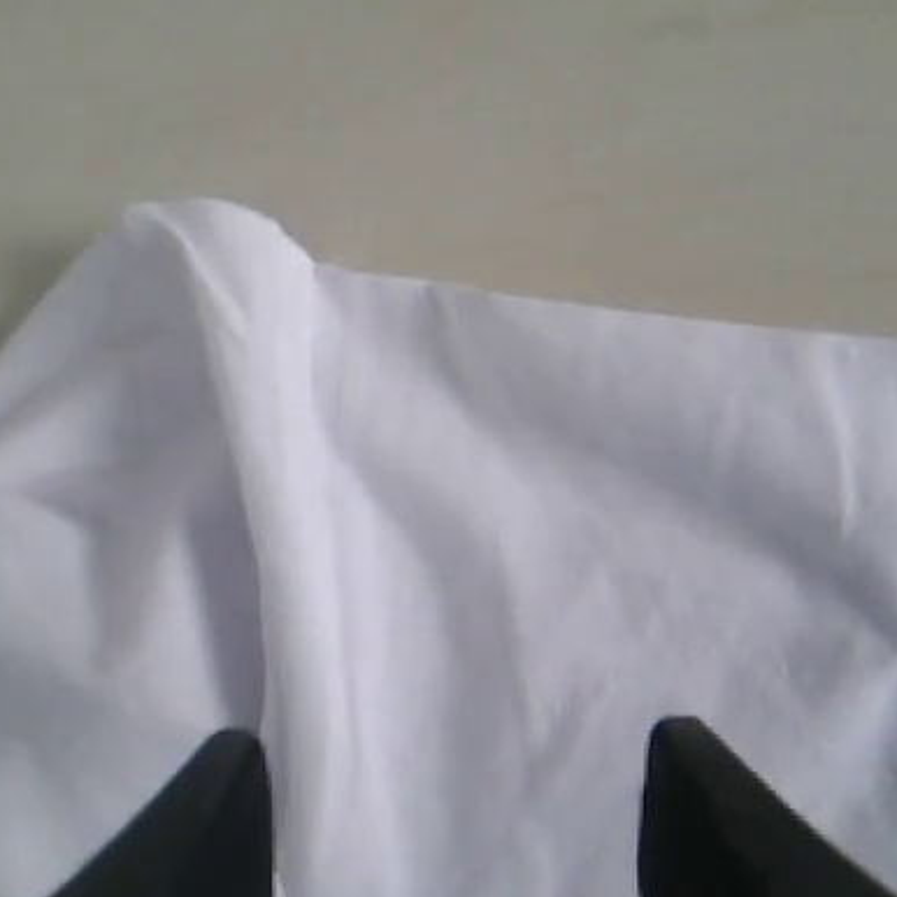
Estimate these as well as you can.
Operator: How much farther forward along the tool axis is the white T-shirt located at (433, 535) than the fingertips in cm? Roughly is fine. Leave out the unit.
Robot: 9
